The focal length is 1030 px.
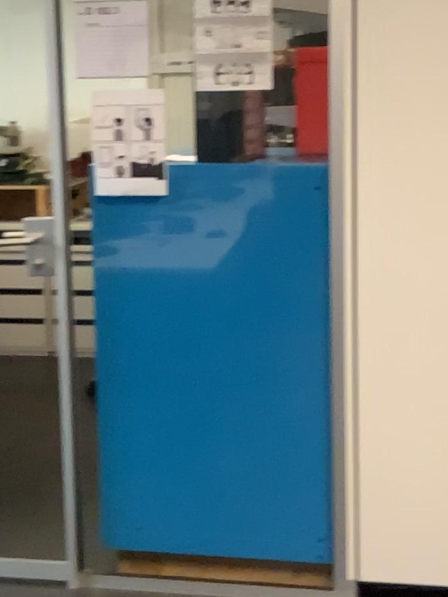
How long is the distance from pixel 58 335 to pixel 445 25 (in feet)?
4.48

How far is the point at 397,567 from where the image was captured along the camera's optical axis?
300 cm

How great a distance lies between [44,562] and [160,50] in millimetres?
1596

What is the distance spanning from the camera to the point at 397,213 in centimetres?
279

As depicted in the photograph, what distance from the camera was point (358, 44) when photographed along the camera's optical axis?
8.90 feet

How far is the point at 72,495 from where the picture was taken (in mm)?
3116

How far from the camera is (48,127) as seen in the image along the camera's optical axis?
9.43 ft

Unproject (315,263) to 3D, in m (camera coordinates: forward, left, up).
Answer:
(2.88, -0.25, 0.10)

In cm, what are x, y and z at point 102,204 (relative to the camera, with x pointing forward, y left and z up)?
(294, 35, 27)

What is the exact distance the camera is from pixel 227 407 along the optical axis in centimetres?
301

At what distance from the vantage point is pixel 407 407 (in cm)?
290

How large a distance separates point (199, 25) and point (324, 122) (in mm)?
430

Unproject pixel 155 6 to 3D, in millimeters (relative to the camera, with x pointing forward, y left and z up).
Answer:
(2773, 188, 799)

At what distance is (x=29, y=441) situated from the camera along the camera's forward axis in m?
4.17

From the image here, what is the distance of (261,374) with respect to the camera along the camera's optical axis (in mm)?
2970
